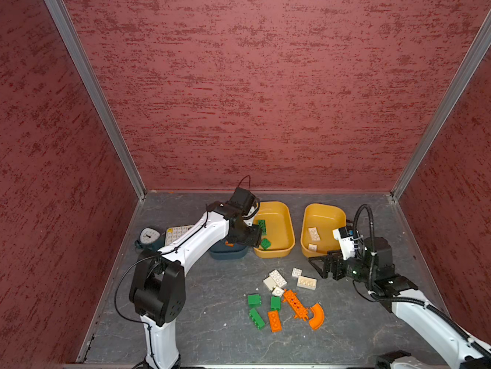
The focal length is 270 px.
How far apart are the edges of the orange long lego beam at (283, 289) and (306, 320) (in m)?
0.122
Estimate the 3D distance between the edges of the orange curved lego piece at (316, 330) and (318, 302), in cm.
8.7
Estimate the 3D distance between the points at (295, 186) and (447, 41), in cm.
72.0
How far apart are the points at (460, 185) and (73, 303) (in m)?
1.302
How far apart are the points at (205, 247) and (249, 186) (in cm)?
69.8
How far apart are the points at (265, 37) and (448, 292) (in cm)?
104.7
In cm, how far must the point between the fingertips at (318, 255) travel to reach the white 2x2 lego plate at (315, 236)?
23.7
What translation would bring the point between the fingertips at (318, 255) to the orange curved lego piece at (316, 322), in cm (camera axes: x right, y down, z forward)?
-0.2, 21.7, 1.9
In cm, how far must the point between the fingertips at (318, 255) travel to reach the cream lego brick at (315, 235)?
24.2
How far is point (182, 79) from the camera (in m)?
0.886
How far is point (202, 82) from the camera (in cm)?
89.4
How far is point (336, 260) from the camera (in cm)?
72.9
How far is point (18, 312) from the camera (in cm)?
62.5
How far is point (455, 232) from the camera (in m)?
0.919
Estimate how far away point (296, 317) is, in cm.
86.8
